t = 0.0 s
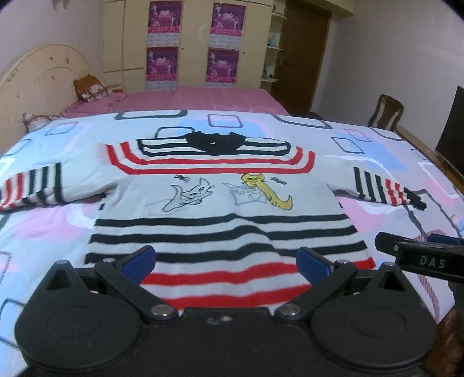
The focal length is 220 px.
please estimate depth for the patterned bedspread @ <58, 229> About 0.256 m
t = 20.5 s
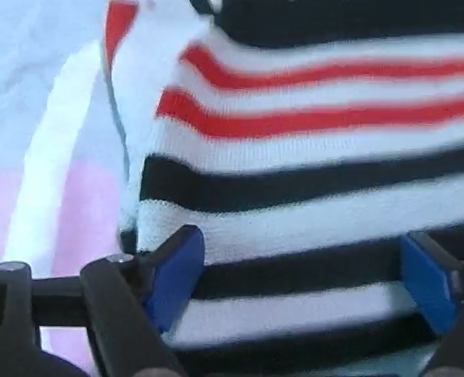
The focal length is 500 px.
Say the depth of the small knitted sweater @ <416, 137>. About 0.191 m
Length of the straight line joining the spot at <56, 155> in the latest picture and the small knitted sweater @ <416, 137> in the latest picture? About 0.155 m
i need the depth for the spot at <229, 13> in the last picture About 0.281 m
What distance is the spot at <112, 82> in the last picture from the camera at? About 0.241 m
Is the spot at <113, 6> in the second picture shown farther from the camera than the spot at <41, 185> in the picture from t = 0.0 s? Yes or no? No
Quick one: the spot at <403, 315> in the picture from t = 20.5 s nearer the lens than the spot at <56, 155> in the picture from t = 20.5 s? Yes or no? Yes
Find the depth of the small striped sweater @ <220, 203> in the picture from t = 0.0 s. About 0.348 m
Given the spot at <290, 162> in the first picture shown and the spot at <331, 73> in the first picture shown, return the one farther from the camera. The spot at <331, 73> in the first picture shown
